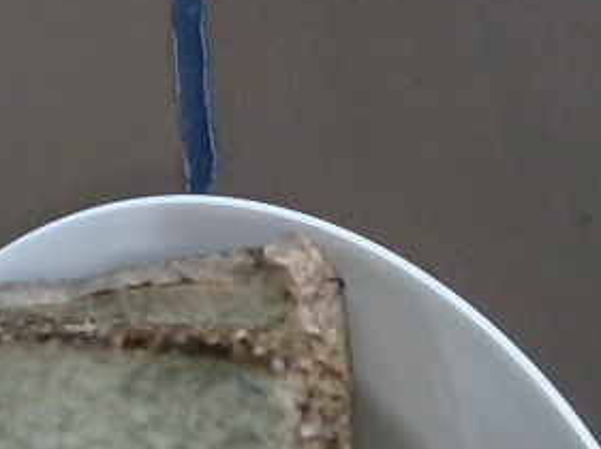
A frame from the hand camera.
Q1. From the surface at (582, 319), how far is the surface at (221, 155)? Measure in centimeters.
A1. About 9.2 cm apart.

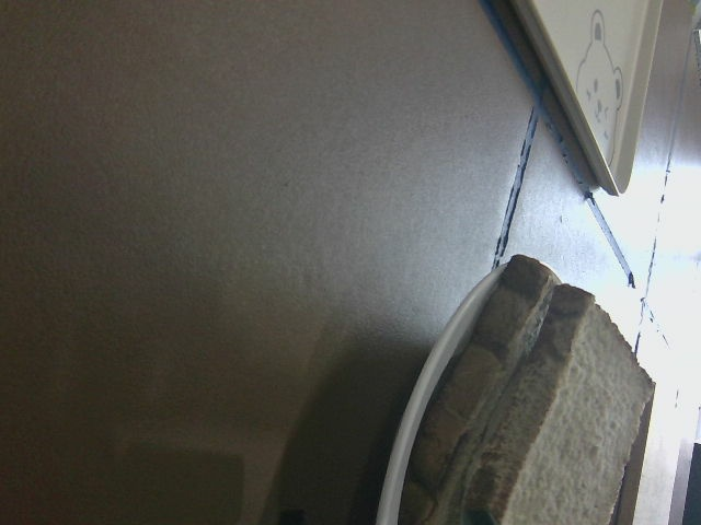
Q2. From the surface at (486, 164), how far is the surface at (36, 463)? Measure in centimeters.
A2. About 22.3 cm apart.

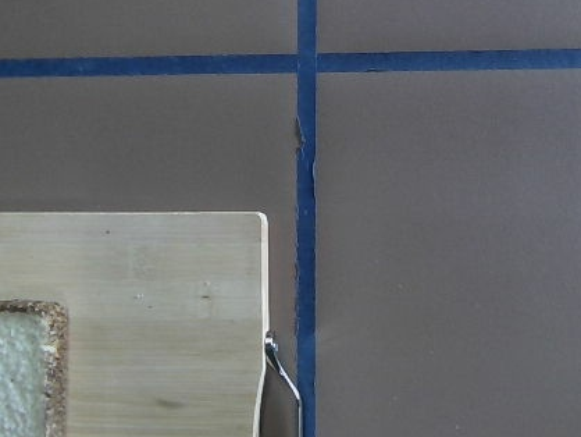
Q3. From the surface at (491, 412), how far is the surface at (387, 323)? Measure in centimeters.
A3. About 7.2 cm apart.

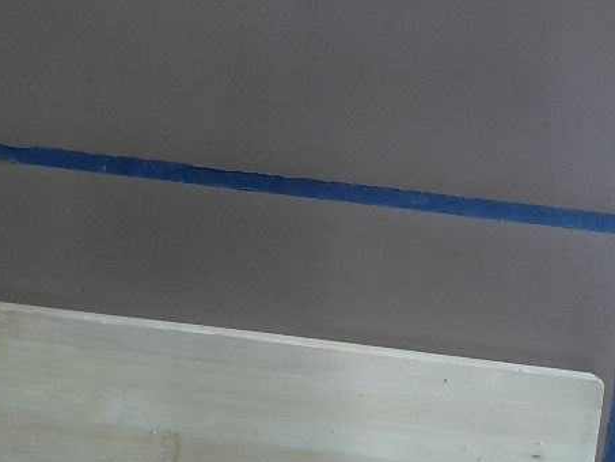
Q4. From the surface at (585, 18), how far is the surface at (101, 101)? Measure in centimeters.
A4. About 26.0 cm apart.

